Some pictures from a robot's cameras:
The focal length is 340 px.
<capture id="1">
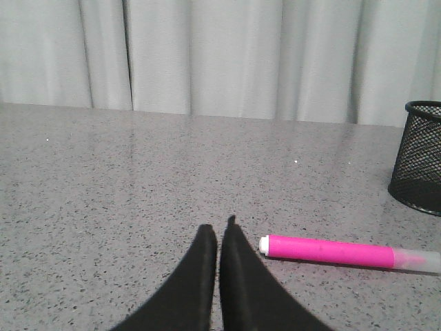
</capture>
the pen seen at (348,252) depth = 10 inches
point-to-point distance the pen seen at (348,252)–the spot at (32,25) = 23 inches
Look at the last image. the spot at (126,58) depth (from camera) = 23 inches
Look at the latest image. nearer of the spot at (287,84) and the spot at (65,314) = The spot at (65,314)
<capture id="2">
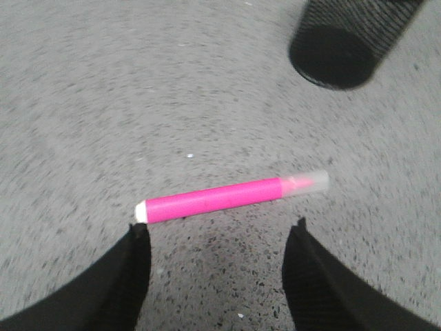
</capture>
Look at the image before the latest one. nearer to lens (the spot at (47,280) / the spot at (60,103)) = The spot at (47,280)
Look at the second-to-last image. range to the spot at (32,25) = 22 inches
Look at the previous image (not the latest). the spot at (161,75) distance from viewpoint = 24 inches
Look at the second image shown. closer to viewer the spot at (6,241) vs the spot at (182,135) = The spot at (6,241)
